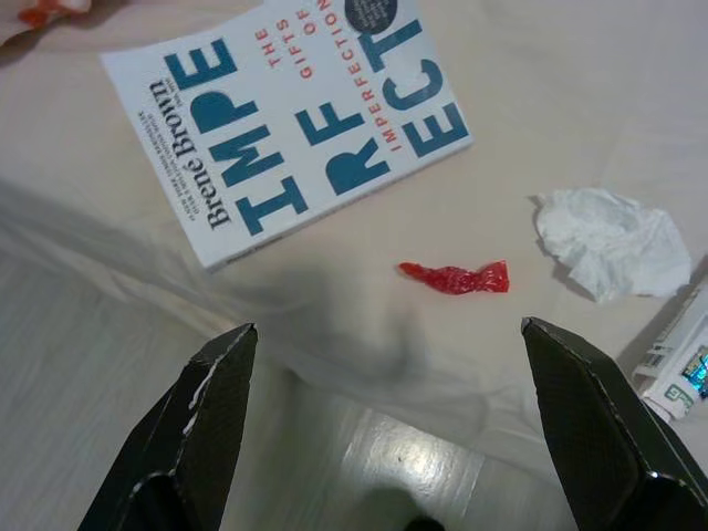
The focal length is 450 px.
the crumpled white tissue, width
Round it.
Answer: 8 cm.
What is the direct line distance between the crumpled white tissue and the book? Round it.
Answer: 21 cm.
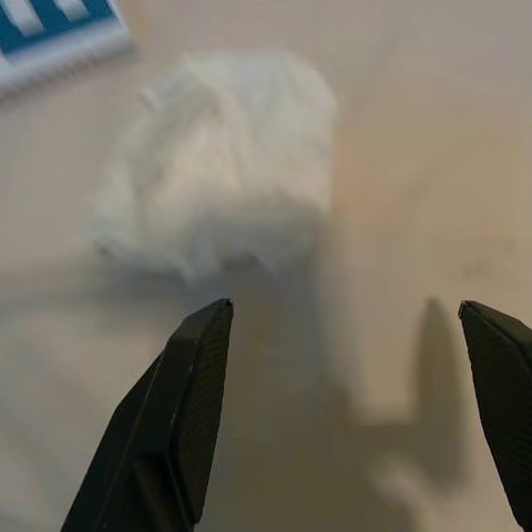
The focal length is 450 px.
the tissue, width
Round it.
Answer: 6 cm.
